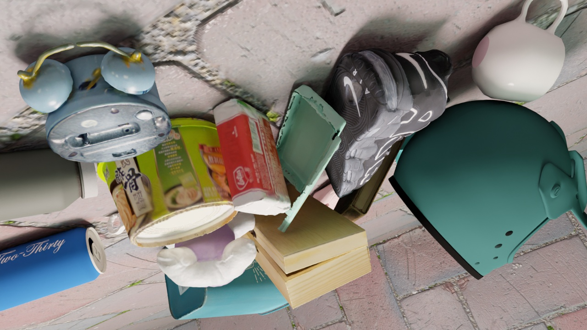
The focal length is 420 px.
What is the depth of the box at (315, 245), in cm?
64.8
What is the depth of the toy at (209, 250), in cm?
58.7
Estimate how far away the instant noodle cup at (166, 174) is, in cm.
46.0
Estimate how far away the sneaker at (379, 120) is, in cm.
51.5
